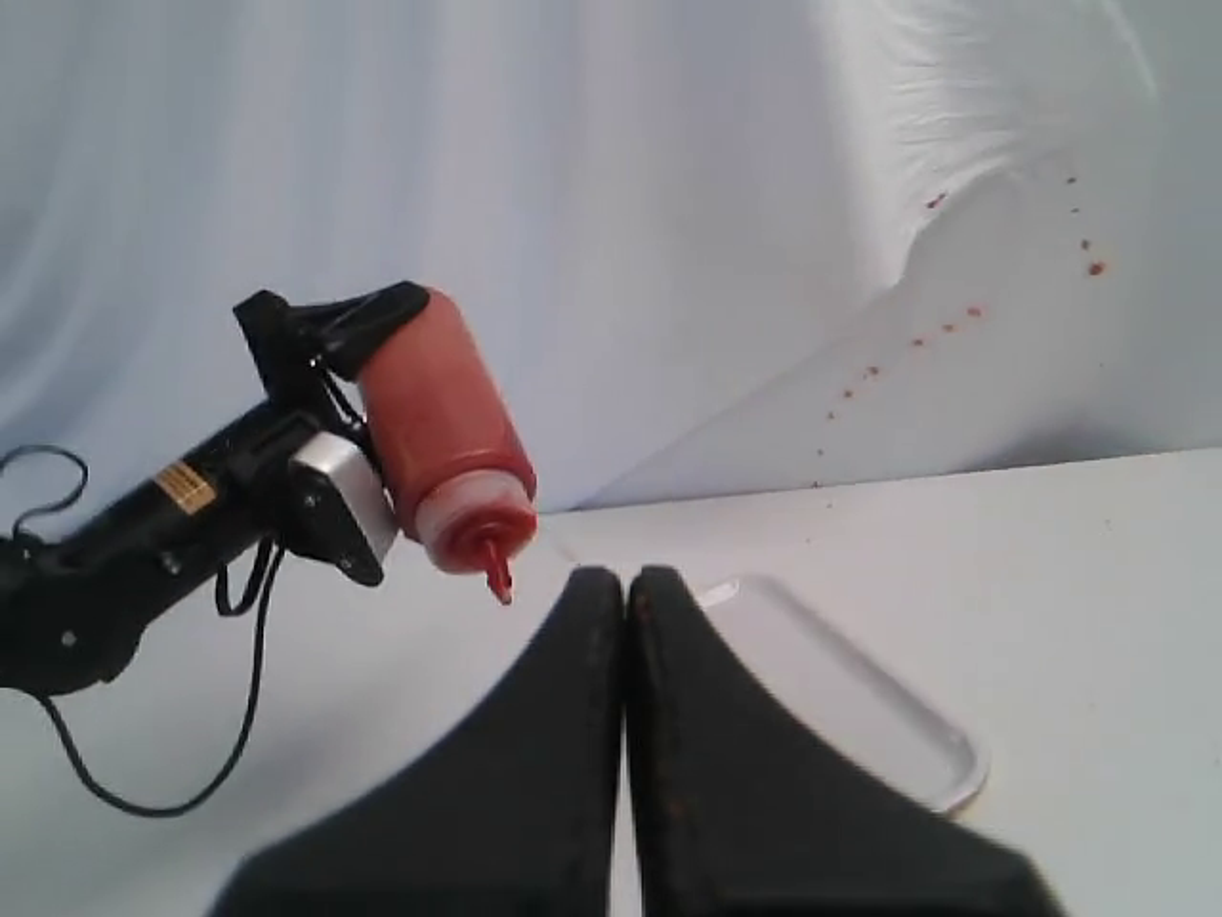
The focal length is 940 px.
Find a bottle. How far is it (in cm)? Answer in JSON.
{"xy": [440, 432], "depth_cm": 42.3}
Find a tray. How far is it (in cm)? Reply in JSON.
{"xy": [858, 698], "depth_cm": 52.4}
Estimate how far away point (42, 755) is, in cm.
75.4
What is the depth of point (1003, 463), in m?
0.723
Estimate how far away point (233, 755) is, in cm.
65.6
